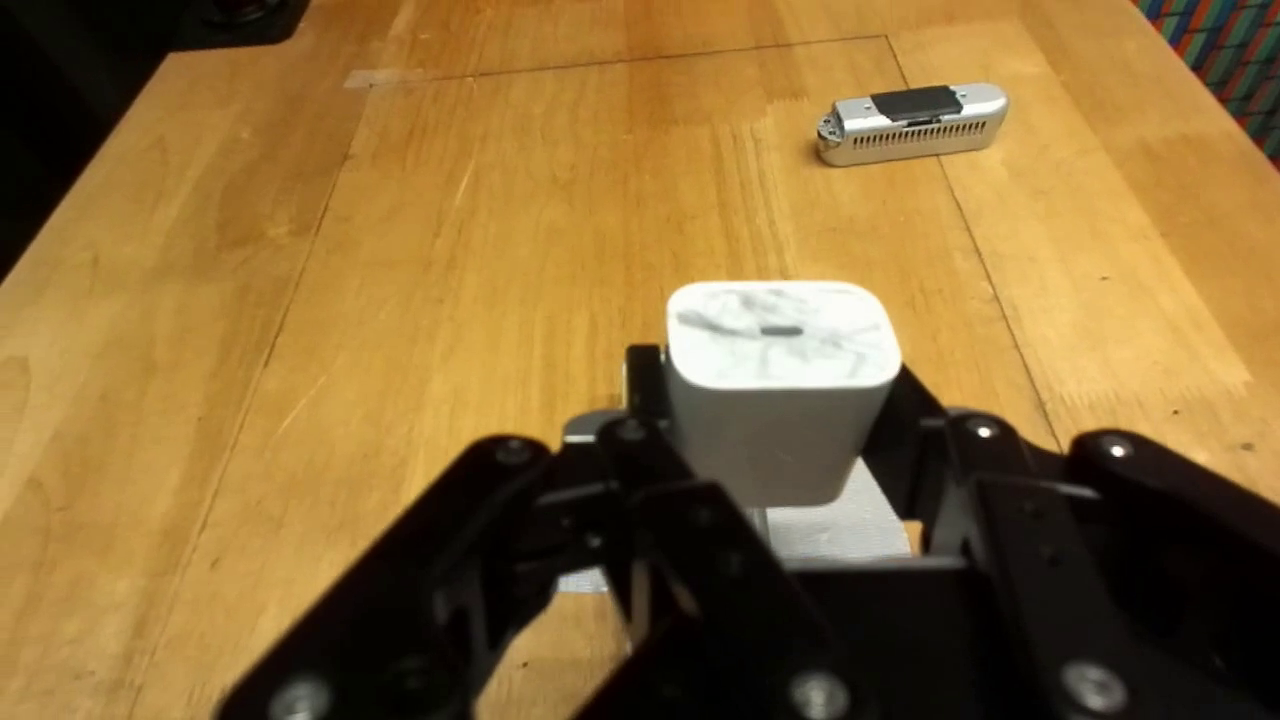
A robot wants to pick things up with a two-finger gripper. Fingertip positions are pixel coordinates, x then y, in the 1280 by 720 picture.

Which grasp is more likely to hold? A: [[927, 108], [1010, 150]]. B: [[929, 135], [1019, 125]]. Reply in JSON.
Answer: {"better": "A", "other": "finger_hits_object"}

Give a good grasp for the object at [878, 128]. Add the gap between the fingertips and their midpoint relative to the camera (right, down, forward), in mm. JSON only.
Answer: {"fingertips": [[826, 108], [875, 185]], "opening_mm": 66, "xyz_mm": [102, -109, 363]}

